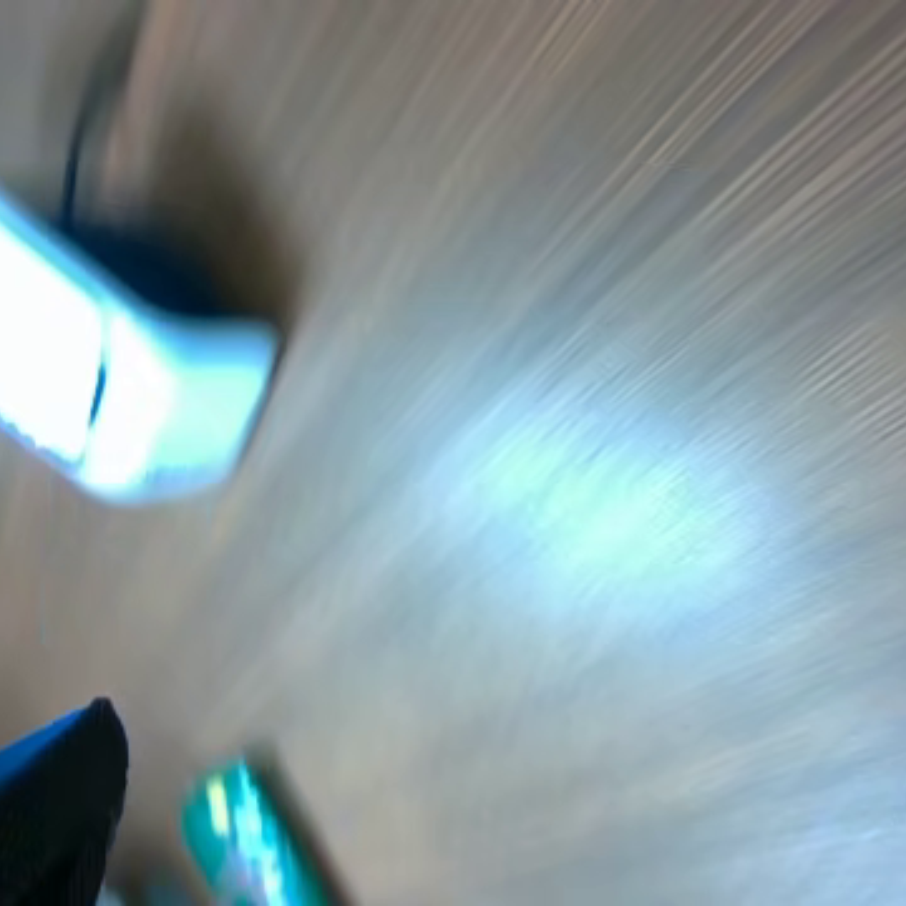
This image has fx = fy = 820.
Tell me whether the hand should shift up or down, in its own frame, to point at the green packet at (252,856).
down
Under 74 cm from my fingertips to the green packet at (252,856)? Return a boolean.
true
